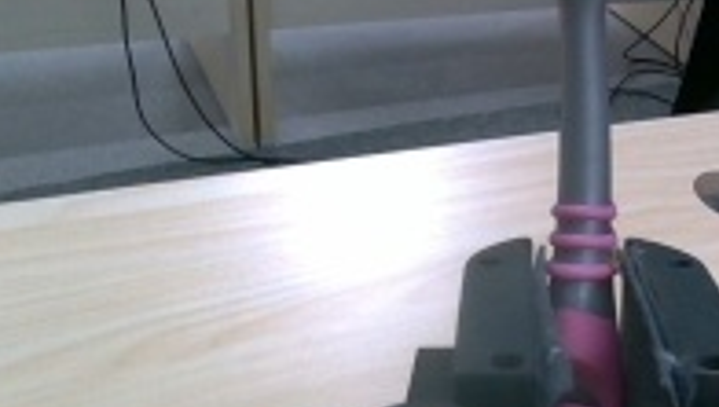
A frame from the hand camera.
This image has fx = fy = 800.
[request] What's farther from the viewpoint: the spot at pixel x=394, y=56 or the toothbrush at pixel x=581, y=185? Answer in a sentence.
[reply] The spot at pixel x=394, y=56 sits farther back.
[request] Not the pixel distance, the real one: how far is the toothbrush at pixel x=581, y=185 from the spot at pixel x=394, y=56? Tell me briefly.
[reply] Approximately 168.8 cm.
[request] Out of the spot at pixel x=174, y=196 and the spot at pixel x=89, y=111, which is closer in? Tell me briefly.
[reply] The spot at pixel x=174, y=196, it seems.
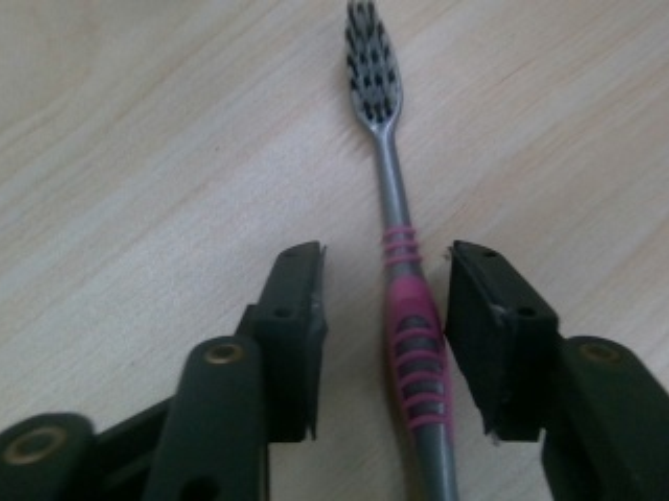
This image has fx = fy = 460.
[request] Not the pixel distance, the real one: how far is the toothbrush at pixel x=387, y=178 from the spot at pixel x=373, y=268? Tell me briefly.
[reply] Approximately 2.3 cm.
